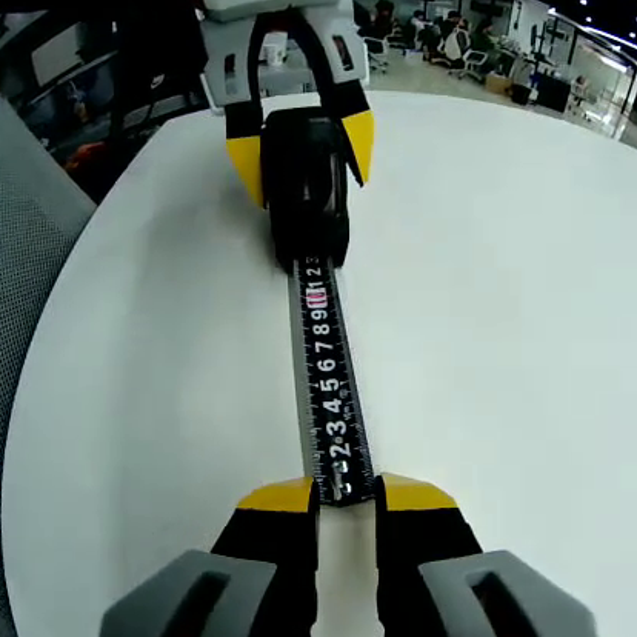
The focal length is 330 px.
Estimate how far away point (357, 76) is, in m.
0.149
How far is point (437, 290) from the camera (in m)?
0.187
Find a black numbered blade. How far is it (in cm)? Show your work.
Position in the image: (333, 413)
Edge pixels: (305, 385), (352, 376)
Size in pixels = √((352 − 305)² + (385 − 376)²) = 48 px
Physical size ≈ 2.1 cm
Distance = focal length × physical size ÷ size in pixels = 330 × 2.1 ÷ 48 = 14.4 cm
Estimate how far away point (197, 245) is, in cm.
21.3
